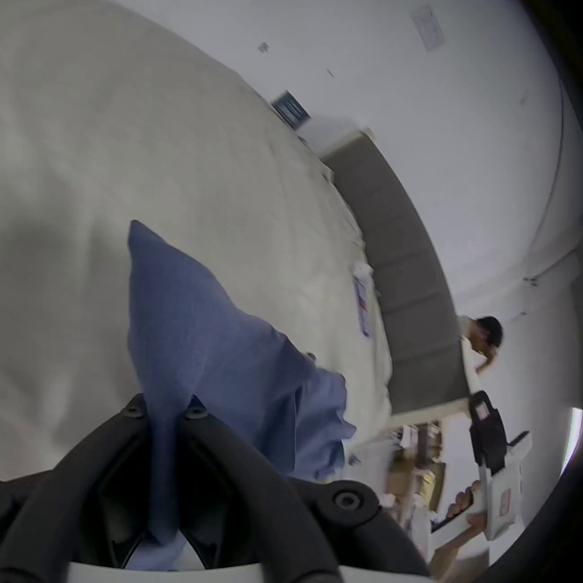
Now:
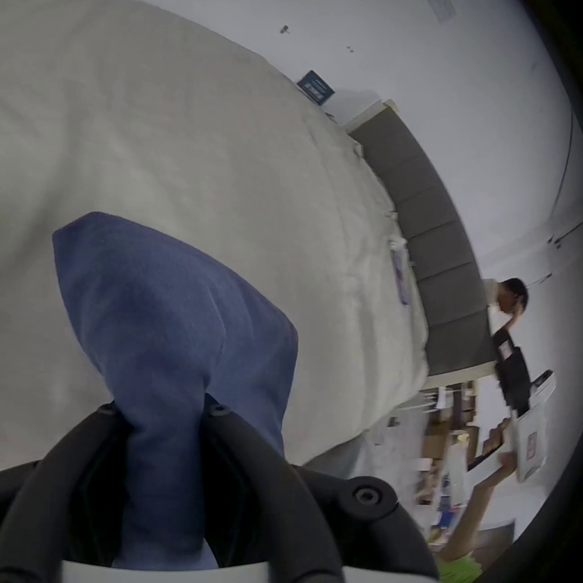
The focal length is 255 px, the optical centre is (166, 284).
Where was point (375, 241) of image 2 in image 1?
[334, 262]
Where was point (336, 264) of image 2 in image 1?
[277, 275]
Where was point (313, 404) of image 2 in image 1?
hidden
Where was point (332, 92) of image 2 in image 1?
[307, 116]
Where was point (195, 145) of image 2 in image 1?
[102, 122]
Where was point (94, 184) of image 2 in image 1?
out of view
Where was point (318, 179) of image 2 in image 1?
[268, 186]
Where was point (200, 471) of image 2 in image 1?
on the gripper
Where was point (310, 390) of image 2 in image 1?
hidden
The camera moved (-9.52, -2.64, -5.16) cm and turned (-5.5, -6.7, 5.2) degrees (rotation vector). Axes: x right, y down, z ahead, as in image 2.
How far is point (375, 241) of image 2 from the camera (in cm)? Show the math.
In image 1: (334, 262)
Lens distortion: too large to triangulate
Depth by eye ≈ 52.8 cm
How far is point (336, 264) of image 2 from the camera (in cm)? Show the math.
In image 1: (277, 275)
Lens distortion: too large to triangulate
Depth by eye ≈ 37.5 cm
